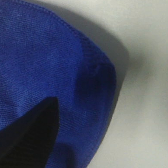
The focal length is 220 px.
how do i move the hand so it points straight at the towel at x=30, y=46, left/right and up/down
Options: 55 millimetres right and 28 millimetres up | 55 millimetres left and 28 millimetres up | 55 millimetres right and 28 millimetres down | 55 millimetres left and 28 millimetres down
55 millimetres left and 28 millimetres up
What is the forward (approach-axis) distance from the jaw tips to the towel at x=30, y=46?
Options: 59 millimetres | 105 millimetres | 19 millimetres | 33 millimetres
33 millimetres
